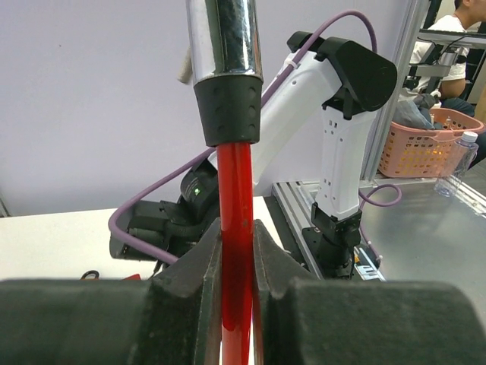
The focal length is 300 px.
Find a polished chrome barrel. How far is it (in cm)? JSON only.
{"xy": [223, 32], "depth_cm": 9.3}
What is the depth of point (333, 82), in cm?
34.6
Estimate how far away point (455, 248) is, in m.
0.650
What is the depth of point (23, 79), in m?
0.615
